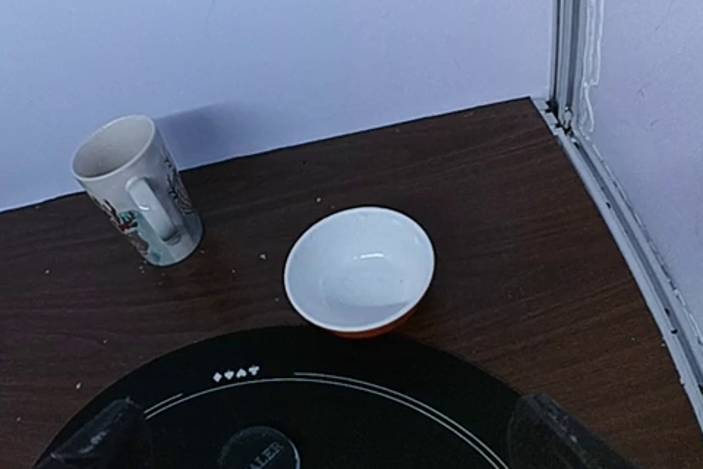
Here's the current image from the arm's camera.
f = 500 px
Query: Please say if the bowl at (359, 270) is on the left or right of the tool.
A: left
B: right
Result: B
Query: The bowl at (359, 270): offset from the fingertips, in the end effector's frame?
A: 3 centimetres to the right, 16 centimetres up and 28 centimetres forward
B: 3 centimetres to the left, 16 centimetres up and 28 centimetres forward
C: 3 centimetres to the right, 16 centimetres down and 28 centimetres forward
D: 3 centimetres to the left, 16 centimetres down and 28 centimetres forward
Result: C
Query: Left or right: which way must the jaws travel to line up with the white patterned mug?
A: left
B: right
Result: A
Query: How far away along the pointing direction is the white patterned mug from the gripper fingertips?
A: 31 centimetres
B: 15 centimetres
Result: A
